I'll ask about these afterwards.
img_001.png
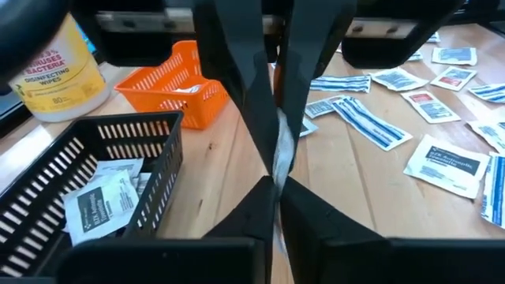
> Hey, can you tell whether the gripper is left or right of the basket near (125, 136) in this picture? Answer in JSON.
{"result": "right"}
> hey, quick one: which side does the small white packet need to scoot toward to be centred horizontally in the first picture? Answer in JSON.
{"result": "left"}
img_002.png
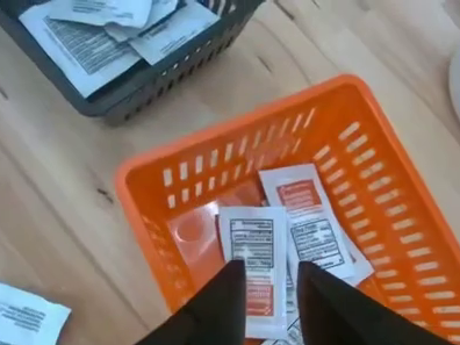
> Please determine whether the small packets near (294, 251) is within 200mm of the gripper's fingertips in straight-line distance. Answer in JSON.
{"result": true}
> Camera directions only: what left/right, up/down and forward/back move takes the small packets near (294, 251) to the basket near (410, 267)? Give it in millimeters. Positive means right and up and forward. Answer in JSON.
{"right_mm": 53, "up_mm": -6, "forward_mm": -15}
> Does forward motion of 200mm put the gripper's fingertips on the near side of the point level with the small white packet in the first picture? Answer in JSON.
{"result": false}
